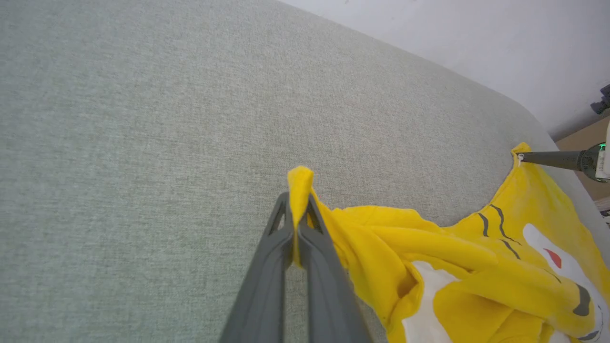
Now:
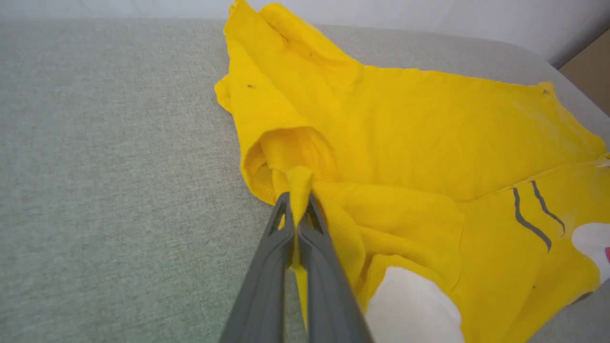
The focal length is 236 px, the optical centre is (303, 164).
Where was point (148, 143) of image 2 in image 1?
[195, 46]
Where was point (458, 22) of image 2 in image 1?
[470, 66]
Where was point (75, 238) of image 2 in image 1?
[130, 80]
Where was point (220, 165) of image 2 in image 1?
[241, 76]
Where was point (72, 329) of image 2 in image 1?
[113, 127]
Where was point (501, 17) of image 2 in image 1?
[510, 73]
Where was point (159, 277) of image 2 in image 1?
[181, 120]
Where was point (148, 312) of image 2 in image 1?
[167, 136]
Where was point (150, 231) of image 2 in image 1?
[182, 94]
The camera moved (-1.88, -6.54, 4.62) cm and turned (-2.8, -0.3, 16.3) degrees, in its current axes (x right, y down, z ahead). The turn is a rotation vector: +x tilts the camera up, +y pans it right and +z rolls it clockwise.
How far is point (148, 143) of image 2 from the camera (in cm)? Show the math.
In image 1: (195, 46)
Lens distortion: small
With the camera's turn undone = (195, 46) rotated by (2.8, 0.3, -16.3) degrees = (163, 68)
Disparity in y = 68 - 143 = -75 px
Pixels from centre = 68 - 164 = -96 px
Depth = (focal length * move down - pixels from centre * move ahead) / disparity = (236 * (-6.54) - (-96) * 4.62) / (-75) = (-1543.44 - (-443.52)) / (-75) = -1099.92 / (-75) = 14.7 cm
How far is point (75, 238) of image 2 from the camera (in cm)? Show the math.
In image 1: (130, 80)
Lens distortion: too large to triangulate
Depth by eye: about 10.9 cm
